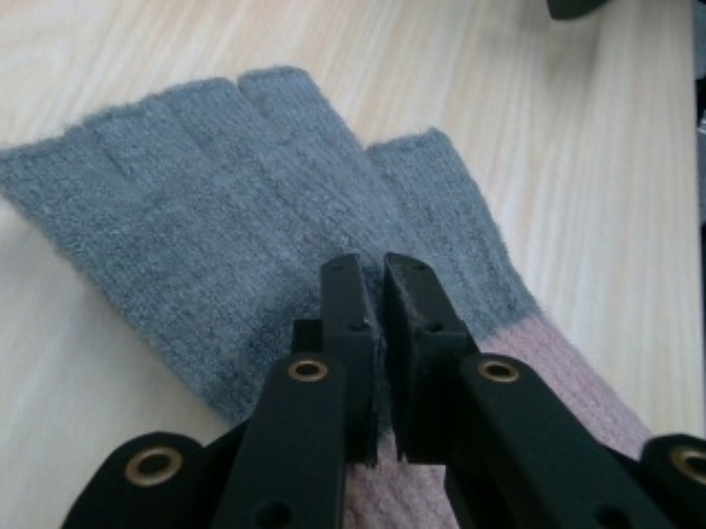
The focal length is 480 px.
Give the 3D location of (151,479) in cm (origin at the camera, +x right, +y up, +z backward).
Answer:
(-2.3, -2.5, -5.4)

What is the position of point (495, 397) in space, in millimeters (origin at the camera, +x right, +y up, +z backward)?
(19, -18, -65)

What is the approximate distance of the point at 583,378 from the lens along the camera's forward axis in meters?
0.135

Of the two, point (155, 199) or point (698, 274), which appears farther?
point (698, 274)

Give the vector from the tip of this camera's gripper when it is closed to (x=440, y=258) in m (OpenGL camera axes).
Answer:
(0.020, 0.009, -0.022)

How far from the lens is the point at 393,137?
0.167m

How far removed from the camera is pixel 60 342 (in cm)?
11.7

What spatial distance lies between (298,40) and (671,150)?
0.155 m

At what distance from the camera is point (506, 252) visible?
0.150 meters

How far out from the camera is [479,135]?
6.98 inches

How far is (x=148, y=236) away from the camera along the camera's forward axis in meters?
0.099

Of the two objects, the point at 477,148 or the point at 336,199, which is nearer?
the point at 336,199

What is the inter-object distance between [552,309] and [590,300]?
1.5 centimetres

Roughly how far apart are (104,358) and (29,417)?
0.82 inches

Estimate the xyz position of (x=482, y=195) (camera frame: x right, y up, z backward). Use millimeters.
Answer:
(42, 23, -159)

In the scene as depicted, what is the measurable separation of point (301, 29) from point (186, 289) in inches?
4.83

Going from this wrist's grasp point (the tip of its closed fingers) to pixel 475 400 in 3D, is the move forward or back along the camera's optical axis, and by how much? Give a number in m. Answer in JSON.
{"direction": "back", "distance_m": 0.048}

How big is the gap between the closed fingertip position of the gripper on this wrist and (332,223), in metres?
0.021

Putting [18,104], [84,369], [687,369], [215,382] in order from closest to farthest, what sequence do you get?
[215,382]
[84,369]
[18,104]
[687,369]

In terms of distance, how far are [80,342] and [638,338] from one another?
6.61 inches

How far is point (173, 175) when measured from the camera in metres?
0.110

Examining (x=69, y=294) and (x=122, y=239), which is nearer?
(x=122, y=239)

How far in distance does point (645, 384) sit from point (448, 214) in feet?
0.270

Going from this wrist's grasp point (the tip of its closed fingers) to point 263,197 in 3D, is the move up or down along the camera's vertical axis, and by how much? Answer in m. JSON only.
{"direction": "up", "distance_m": 0.024}

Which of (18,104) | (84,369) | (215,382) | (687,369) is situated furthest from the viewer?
(687,369)

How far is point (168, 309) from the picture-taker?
9.6 cm

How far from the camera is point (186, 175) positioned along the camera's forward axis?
11.1 centimetres
